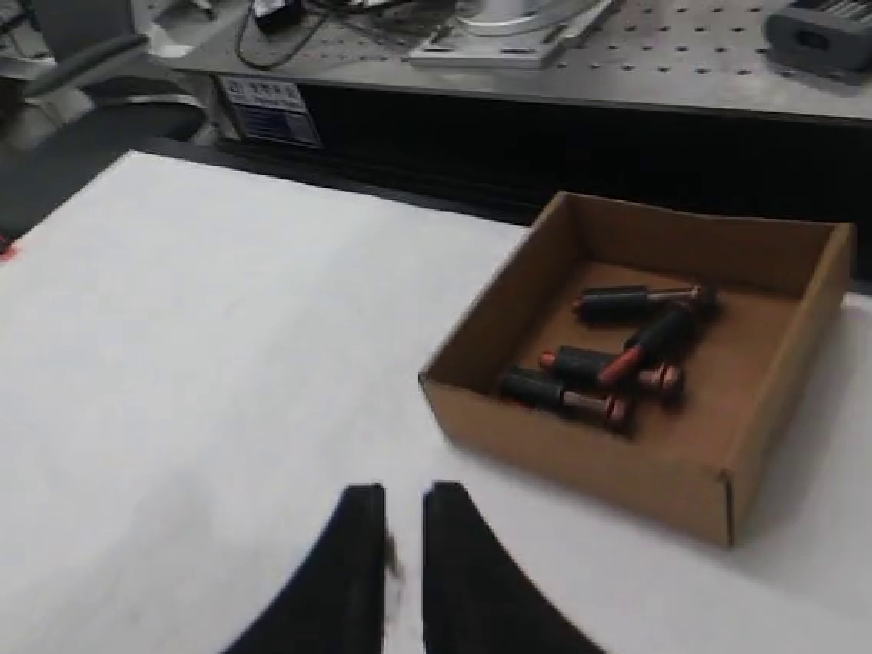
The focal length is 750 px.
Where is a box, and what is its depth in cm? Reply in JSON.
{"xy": [689, 468], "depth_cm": 31.6}
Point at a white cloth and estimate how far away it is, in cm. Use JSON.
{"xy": [145, 403], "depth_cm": 53.5}
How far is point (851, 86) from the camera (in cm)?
46.2
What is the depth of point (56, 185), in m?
1.341
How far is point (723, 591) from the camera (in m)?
0.326
